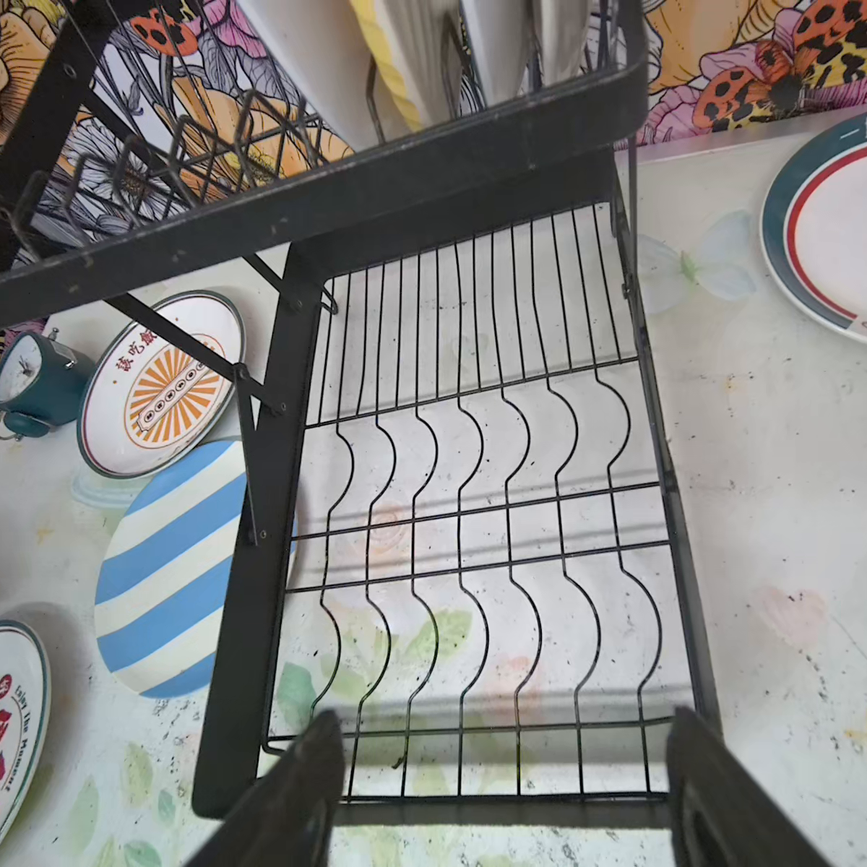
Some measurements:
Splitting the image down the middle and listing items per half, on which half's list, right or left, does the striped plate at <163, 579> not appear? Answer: right
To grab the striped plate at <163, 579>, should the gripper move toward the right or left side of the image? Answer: left
